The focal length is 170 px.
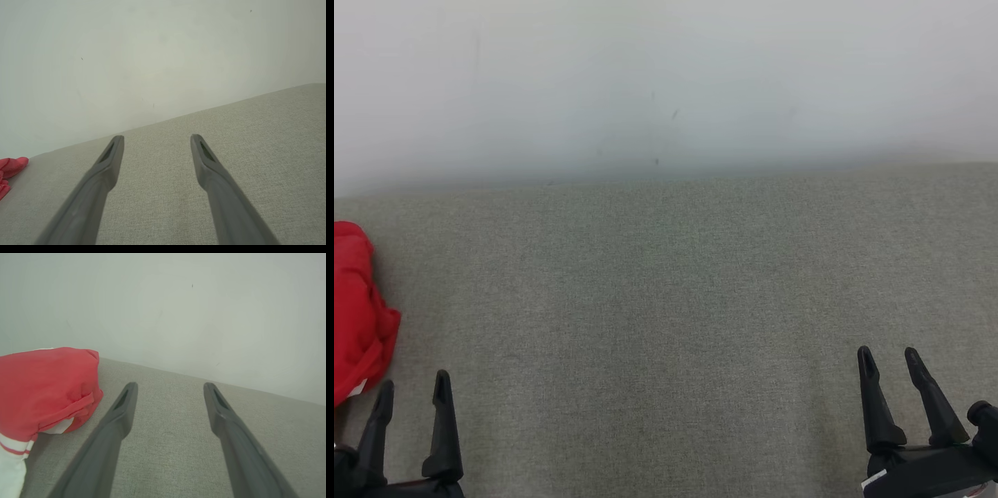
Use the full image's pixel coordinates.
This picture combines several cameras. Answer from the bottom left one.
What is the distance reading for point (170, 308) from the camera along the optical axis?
57.5 centimetres

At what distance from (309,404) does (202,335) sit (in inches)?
16.92

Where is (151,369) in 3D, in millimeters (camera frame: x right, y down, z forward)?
(-33, -16, 462)

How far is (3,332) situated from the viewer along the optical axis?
60.5 cm

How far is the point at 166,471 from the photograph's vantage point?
211mm

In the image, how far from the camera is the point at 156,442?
24.5 centimetres

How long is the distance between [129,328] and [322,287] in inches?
27.29

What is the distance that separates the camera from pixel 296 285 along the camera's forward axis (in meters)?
0.540

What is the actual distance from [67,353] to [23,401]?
9.8 centimetres

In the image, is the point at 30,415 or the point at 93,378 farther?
the point at 93,378

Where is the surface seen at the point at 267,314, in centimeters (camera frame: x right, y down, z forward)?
(37.7, -21.9, 58.1)

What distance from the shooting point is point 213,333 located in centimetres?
61.0

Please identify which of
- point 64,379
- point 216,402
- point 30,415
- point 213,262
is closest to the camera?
point 216,402

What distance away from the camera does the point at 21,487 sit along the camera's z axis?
0.152m

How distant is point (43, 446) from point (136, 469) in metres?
0.126

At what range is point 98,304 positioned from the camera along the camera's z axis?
0.568 meters

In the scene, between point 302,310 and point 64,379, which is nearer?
point 64,379
